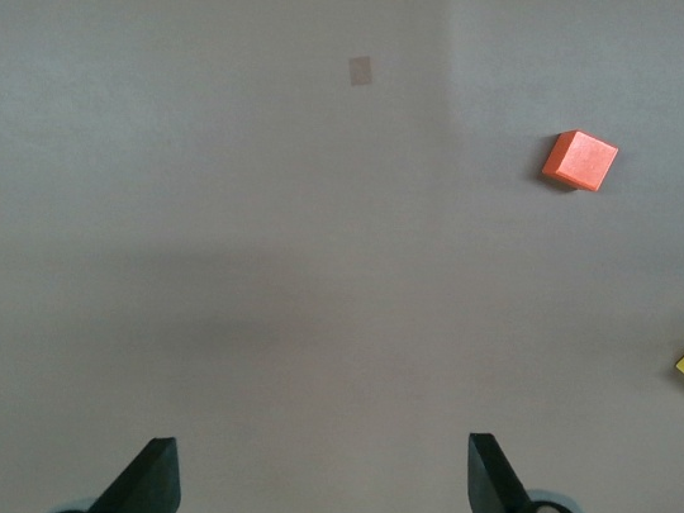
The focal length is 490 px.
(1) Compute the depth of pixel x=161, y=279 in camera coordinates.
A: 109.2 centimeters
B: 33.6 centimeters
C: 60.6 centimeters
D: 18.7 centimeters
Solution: C
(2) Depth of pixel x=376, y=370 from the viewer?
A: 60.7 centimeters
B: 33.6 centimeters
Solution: A
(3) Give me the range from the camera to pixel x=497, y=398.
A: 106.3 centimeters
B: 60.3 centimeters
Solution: B
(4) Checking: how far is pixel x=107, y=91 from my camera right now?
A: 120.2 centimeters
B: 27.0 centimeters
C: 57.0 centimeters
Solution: C
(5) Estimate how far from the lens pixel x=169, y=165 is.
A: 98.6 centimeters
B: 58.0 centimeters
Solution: B
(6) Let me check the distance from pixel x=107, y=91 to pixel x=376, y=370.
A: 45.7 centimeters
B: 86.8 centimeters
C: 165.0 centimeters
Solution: A
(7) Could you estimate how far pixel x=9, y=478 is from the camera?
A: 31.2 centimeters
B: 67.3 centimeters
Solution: B
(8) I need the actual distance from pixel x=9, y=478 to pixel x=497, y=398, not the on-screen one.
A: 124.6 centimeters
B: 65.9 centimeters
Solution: B
